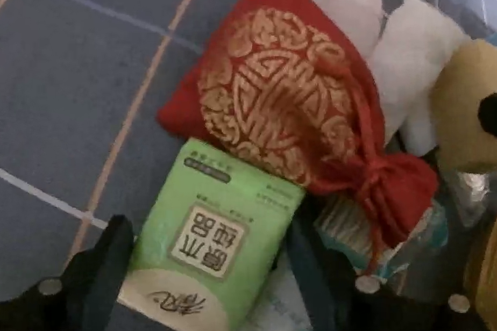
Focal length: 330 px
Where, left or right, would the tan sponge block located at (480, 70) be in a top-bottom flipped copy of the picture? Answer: Right
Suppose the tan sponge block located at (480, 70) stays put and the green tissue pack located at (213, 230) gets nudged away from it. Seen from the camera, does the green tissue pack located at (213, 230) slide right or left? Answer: Left
